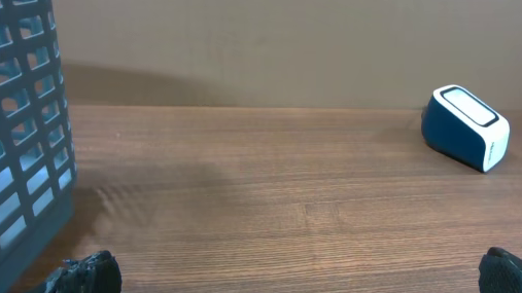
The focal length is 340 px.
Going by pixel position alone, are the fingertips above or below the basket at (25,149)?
below

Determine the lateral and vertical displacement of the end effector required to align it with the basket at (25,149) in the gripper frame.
21.5 centimeters to the left, 3.8 centimeters down

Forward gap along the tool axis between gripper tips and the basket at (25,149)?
15.6 centimeters

